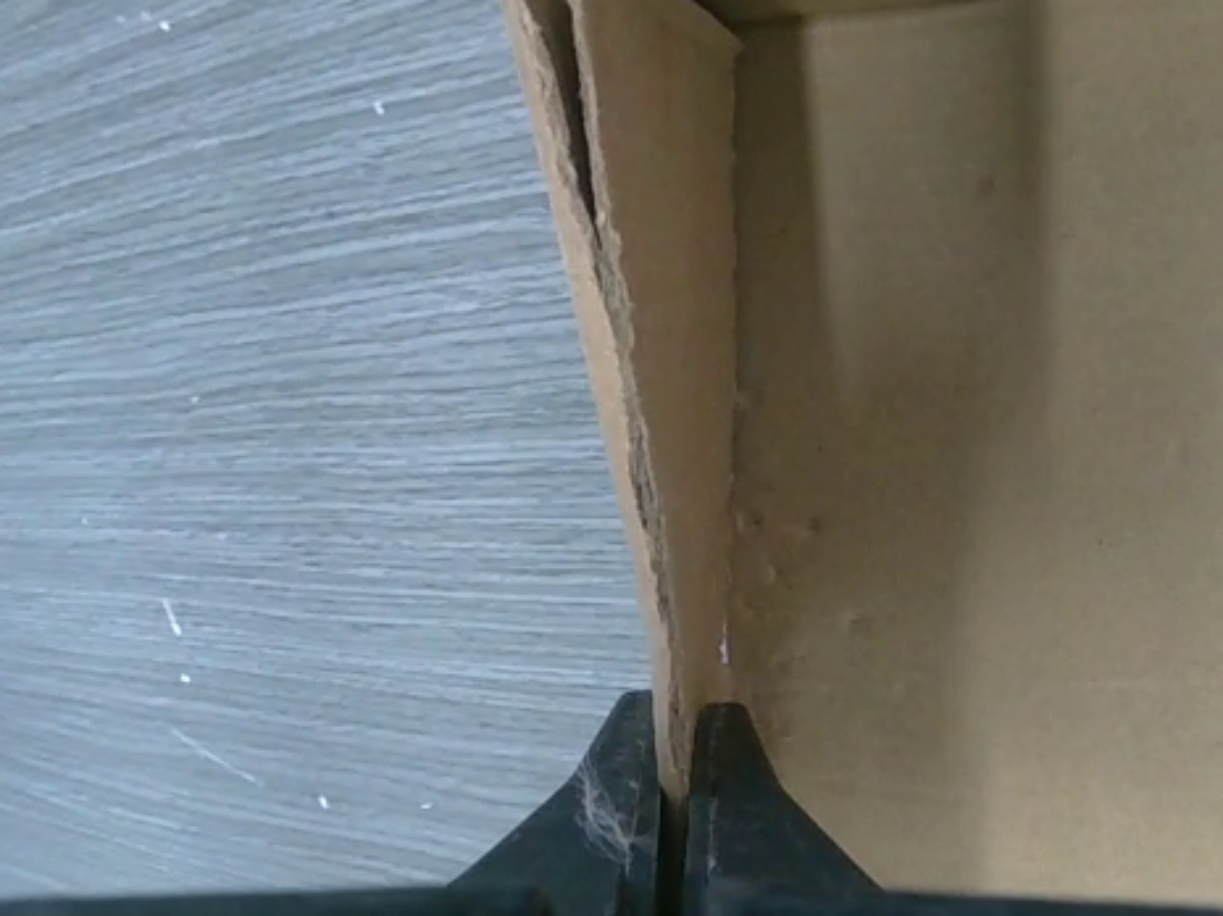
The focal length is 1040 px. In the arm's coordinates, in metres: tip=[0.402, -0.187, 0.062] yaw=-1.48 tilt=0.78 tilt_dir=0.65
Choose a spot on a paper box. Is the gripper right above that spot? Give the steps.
Paper box: pixel (1103, 485)
Going straight down, the gripper lands at: (782, 637)
Error right in the picture ~ 0.051 m
Error up in the picture ~ 0.031 m
Picture right, in the arm's axes = (cos(yaw), sin(yaw)) = (cos(-1.48), sin(-1.48)) = (0.091, -0.996)
Picture up, in the arm's axes = (-sin(yaw), cos(yaw)) = (0.996, 0.091)
Move = error right * picture right + error up * picture up = 0.051 * (0.091, -0.996) + 0.031 * (0.996, 0.091) = (0.036, -0.048) m
Goal = tip + move = (0.402, -0.187) + (0.036, -0.048) = (0.438, -0.235) m
Length of the move = sqrt(0.036**2 + (-0.048)**2) = 0.060 m
Lined up (within 0.02 m)? 0.060 >= 0.02, so no
